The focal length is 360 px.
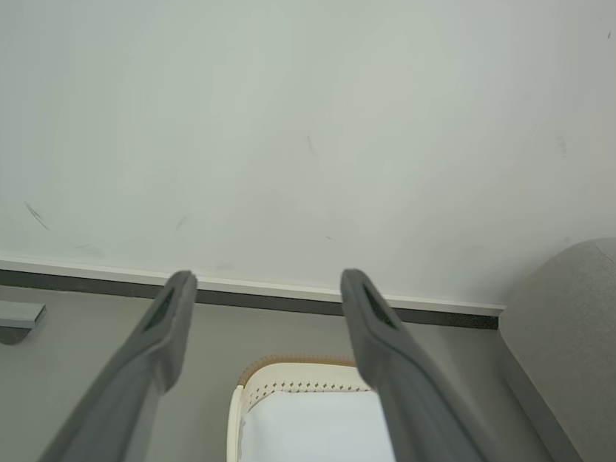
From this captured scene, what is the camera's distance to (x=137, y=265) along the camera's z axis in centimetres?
68.7

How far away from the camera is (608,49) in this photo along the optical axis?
0.597m

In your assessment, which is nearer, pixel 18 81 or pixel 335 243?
pixel 18 81

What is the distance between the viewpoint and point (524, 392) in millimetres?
655

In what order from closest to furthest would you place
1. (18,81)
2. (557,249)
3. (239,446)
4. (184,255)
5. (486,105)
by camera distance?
(239,446) < (18,81) < (486,105) < (184,255) < (557,249)

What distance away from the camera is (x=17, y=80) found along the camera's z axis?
0.492 m

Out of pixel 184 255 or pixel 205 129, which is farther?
pixel 184 255

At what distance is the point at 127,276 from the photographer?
0.685m

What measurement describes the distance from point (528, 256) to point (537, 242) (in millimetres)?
35

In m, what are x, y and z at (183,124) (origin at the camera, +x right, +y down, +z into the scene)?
(-0.198, -0.171, 0.565)

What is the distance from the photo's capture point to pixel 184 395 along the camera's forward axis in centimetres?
56.2

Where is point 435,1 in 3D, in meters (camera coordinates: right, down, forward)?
(0.173, -0.316, 0.531)

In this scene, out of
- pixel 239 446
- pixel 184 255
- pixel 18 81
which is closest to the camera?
pixel 239 446

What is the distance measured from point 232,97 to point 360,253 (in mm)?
382

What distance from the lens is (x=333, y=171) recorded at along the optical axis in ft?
2.108

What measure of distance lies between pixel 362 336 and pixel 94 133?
613mm

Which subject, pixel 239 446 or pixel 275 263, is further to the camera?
pixel 275 263

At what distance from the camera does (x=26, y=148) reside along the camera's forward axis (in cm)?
54.3

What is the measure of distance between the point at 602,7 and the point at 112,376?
2.496 ft

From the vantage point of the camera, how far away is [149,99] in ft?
1.764

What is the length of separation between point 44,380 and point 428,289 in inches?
29.91

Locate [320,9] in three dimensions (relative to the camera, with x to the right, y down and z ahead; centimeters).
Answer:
(1.6, -30.4, 51.5)

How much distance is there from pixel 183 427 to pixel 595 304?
0.637 meters
